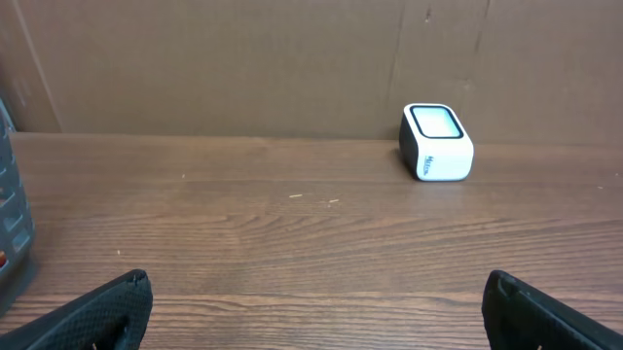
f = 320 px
Is the grey basket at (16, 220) on the gripper's right or left side? Tell me briefly.
For the grey basket, it's left.
If we only count the gripper's forward direction, how far is the grey basket from the fingertips? Answer in cm. Tell me briefly.
Looks like 14.7 centimeters.
